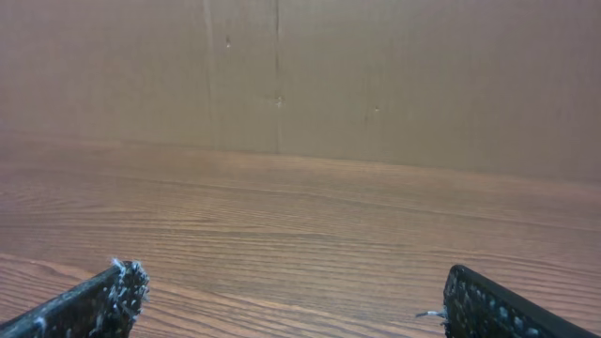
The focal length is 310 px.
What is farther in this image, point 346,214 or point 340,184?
point 340,184

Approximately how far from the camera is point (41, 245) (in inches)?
15.08

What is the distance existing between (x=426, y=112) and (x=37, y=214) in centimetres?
66.0

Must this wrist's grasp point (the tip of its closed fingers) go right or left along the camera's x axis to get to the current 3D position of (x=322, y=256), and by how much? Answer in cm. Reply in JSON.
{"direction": "right", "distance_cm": 3.0}

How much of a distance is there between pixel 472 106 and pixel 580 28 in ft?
0.60

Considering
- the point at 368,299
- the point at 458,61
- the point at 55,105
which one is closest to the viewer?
the point at 368,299

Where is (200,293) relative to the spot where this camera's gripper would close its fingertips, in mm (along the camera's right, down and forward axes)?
(-101, 97, 222)

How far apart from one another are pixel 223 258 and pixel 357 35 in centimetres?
43.5

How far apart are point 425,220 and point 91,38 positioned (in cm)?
74.3

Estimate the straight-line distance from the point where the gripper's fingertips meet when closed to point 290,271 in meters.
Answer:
0.27

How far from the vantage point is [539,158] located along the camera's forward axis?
556 mm

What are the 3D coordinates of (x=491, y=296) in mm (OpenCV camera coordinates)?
(48, 32, 74)

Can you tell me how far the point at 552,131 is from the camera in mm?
536

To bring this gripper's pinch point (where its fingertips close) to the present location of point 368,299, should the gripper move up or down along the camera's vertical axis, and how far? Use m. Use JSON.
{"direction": "down", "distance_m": 0.101}

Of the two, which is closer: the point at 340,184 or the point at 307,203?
the point at 307,203

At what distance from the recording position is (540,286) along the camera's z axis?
1.073 feet

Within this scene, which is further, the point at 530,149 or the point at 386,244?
the point at 530,149

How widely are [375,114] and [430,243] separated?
0.28m

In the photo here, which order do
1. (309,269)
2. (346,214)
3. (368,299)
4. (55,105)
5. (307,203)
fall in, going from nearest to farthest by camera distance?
(368,299) → (309,269) → (346,214) → (307,203) → (55,105)

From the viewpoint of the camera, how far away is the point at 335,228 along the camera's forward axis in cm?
41.9

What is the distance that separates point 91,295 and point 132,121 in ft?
2.36

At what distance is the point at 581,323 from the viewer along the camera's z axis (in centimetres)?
28.8

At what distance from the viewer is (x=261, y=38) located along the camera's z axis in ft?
1.89

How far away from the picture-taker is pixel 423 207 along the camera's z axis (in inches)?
18.48

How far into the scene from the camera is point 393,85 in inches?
22.07

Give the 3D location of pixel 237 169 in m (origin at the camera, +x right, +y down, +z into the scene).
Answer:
(-0.117, 0.004, 0.588)

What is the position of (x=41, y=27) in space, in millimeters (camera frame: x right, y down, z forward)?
(-554, -303, 654)
